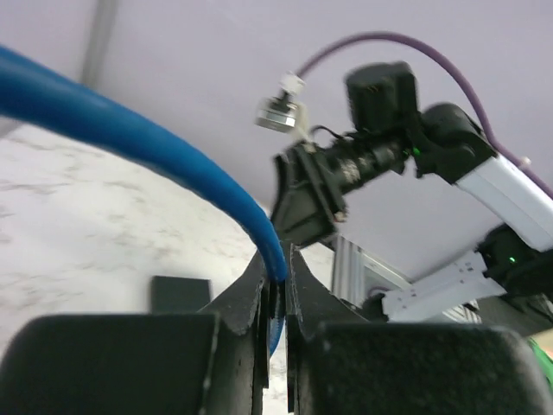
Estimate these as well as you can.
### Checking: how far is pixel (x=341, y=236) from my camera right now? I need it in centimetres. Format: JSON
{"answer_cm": 95.1}

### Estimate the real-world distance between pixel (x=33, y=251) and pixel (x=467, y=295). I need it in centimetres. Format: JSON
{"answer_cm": 66.9}

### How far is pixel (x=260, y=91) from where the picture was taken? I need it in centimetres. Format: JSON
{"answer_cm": 73.1}

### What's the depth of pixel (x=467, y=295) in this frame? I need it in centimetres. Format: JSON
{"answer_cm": 53.4}

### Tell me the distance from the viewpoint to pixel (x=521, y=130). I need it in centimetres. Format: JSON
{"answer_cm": 69.6}

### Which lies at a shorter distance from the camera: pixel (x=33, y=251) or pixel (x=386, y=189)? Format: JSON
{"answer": "pixel (x=33, y=251)"}

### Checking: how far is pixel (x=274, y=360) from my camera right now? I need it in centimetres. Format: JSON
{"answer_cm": 8.0}

